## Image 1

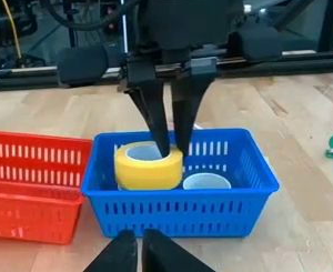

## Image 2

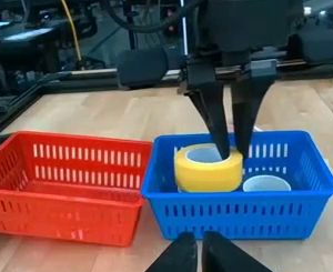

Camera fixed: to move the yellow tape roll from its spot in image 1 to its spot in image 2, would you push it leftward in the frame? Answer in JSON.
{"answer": "no"}
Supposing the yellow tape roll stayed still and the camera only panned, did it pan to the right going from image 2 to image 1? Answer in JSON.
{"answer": "yes"}
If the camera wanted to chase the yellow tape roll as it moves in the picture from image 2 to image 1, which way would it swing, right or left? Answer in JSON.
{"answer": "left"}
